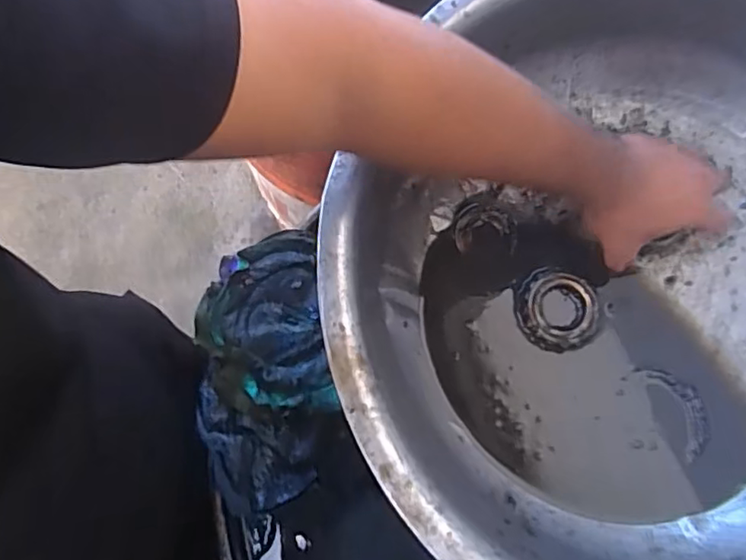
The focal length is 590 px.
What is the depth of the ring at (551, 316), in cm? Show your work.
Endpoints: (513, 310), (600, 310)
Real size ≈ 7.6 cm
Size in pixels = 600 − 513 = 87 px
Distance from the camera = focal length × real size / size in pixels = 590 × 7.6 / 87 = 51.5 cm
